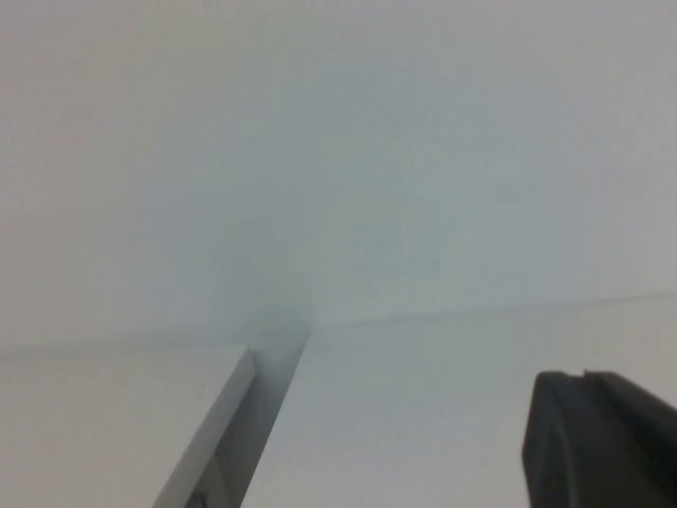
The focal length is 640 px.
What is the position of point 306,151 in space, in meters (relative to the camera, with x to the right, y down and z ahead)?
(-0.031, -0.098, 0.580)

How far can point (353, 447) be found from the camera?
1.482 ft

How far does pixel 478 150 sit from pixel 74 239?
41.2 cm

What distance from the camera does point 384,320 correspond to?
629mm

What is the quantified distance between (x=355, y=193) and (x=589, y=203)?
202 millimetres

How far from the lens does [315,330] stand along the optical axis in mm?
644

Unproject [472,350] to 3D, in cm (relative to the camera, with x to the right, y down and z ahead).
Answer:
(10.8, 7.5, 53.2)

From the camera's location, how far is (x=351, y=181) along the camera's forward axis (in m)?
0.583

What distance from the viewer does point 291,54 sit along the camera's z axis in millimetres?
549

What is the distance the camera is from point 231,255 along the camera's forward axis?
0.637 m

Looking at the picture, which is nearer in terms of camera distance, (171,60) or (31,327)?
(171,60)

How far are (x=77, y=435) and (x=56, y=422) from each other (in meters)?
0.046

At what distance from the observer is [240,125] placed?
1.911 feet

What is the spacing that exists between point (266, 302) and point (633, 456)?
0.577 meters

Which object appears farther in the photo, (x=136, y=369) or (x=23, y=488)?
(x=136, y=369)

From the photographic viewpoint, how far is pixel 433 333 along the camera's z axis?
1.889 ft

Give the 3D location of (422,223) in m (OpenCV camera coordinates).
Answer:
(0.074, -0.033, 0.587)

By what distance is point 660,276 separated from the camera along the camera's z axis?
22.24 inches

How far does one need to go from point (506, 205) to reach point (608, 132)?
100 millimetres

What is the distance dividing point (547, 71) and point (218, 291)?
14.53 inches

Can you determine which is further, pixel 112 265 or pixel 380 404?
pixel 112 265
